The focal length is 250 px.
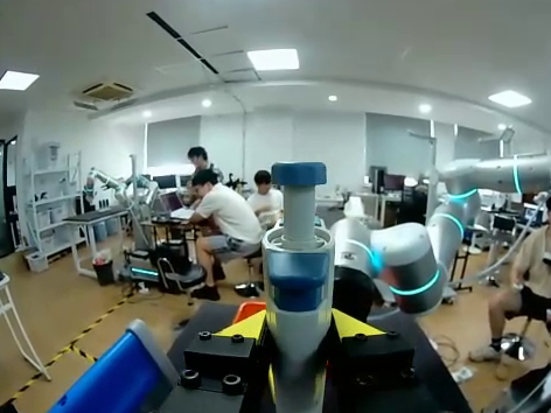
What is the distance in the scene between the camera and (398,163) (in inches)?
200.82

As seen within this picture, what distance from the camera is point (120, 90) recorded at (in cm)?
303.8

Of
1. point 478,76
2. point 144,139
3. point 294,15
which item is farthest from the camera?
point 144,139

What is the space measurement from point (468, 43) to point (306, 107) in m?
3.715

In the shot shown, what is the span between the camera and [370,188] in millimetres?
5154

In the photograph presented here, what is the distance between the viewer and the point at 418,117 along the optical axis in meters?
4.663

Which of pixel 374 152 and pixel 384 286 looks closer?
pixel 384 286

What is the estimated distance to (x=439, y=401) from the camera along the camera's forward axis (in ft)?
0.977

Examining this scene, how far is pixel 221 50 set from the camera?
2.453m

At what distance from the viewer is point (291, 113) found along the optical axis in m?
5.138

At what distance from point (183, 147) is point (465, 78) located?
229.36 inches

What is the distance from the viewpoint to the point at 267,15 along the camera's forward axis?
1756mm

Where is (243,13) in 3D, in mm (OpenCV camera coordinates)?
(-327, -1720, 1698)

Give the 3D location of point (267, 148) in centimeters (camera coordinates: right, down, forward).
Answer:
(-17.5, -126.2, 532.2)

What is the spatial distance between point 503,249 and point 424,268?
15.033 feet

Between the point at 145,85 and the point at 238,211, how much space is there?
280.8cm

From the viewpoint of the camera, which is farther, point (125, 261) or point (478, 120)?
point (478, 120)

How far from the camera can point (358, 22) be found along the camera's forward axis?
175.8cm

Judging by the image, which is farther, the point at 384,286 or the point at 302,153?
the point at 302,153

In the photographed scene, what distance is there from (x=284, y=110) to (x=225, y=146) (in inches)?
60.54

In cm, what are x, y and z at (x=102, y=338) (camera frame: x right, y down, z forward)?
(-141.4, 101.3, 140.2)

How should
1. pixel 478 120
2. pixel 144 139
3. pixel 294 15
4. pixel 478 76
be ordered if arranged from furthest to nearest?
1. pixel 144 139
2. pixel 478 120
3. pixel 478 76
4. pixel 294 15

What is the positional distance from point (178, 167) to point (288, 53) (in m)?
4.147
